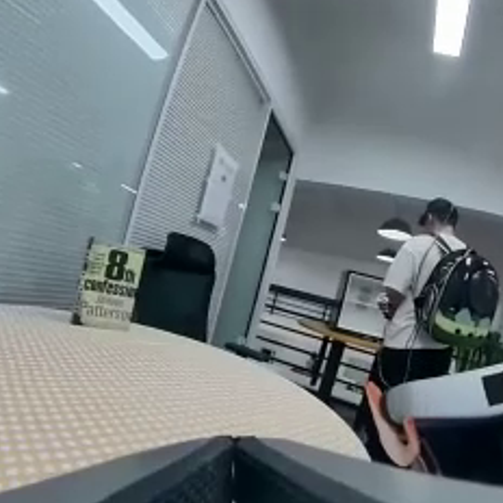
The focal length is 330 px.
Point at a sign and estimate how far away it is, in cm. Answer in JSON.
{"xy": [109, 285], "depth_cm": 89.7}
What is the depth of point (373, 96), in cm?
280.3
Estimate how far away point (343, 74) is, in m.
2.947
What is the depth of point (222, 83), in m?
1.698
